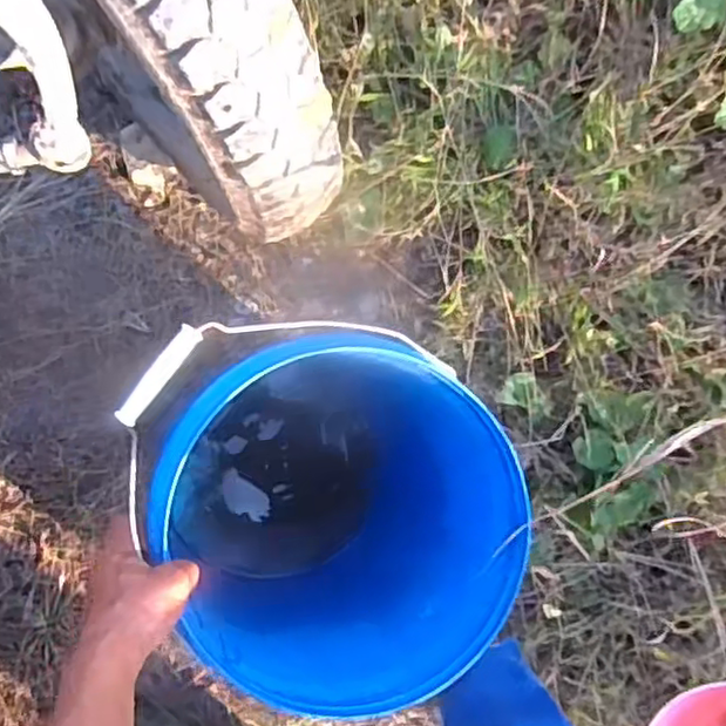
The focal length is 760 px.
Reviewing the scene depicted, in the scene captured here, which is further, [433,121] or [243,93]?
[433,121]

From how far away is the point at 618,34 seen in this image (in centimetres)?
87.3

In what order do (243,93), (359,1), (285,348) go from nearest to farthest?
(243,93)
(285,348)
(359,1)

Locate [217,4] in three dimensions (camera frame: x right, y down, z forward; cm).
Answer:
(-9.3, -22.8, 49.3)

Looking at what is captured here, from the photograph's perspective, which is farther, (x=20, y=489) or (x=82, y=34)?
(x=20, y=489)

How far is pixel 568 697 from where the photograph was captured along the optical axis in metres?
0.94

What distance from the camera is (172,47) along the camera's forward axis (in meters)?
0.50

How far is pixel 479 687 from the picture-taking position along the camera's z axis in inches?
34.32

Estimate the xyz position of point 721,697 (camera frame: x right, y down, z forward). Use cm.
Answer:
(27.9, 26.2, 60.3)

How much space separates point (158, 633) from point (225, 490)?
40.0 cm

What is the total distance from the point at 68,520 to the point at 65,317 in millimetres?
254

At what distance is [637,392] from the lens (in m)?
0.91

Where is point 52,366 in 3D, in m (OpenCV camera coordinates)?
(-0.390, 0.004, 0.926)

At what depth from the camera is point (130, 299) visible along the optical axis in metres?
0.93

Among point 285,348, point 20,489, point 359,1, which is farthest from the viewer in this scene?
point 20,489

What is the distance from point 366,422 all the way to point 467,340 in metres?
0.16

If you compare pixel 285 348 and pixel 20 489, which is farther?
pixel 20 489

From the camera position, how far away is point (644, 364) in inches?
35.72

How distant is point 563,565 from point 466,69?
58.2cm

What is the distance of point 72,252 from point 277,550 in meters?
0.45

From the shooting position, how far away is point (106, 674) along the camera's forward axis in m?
0.45

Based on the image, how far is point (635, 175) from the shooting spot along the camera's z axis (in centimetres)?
82.0

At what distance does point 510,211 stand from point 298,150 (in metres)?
0.36
